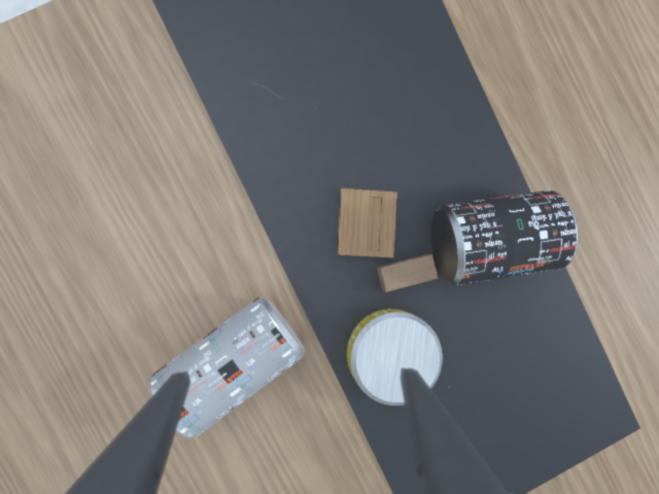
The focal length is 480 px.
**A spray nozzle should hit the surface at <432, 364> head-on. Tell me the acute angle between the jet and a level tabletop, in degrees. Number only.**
89

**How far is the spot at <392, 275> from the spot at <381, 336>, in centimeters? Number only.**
5.8

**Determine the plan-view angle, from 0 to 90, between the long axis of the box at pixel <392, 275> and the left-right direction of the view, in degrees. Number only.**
14

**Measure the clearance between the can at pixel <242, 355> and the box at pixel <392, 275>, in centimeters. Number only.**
9.2

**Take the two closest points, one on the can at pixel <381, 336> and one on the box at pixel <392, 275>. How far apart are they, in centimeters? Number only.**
1.8

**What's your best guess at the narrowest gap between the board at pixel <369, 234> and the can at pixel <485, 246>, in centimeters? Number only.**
3.5

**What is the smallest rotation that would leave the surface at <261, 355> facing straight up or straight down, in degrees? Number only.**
10

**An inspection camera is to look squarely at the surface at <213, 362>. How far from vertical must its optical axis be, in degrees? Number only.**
23

